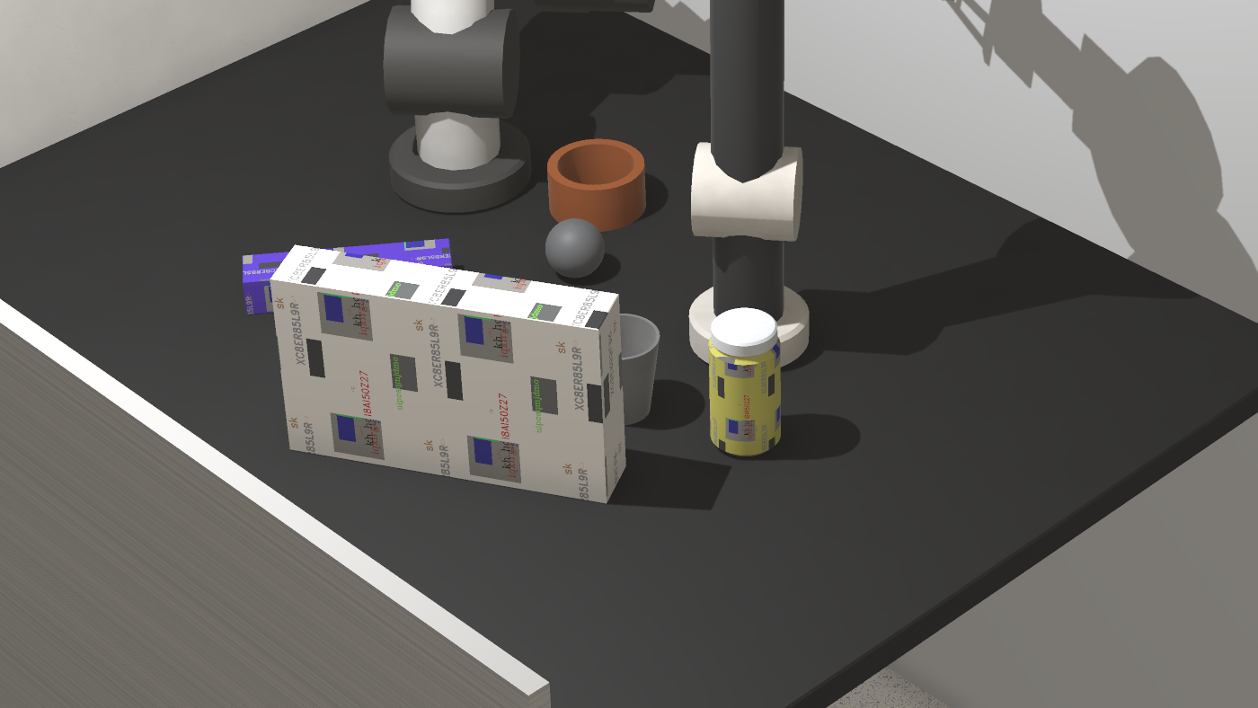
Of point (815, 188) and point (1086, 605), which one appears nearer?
point (815, 188)

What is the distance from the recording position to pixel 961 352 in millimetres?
2858

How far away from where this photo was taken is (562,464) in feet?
8.79

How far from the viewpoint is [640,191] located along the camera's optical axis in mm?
3049

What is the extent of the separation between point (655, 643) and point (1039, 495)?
379 mm

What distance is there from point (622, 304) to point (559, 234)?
8.9 cm

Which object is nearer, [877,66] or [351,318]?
[351,318]

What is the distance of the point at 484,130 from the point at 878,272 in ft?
1.37

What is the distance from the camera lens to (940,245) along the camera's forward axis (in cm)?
300.5

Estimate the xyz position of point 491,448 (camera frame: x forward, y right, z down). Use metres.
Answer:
(2.695, -0.119, 0.082)

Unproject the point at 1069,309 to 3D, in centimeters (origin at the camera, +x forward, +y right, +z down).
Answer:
(290.9, 41.2, -4.2)

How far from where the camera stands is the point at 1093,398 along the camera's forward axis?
2.79 metres

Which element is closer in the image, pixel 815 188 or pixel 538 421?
pixel 538 421

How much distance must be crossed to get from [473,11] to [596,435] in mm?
552

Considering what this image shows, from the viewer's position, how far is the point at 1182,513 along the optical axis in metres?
3.20

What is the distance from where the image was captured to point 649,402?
109.65 inches

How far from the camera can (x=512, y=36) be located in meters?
3.05
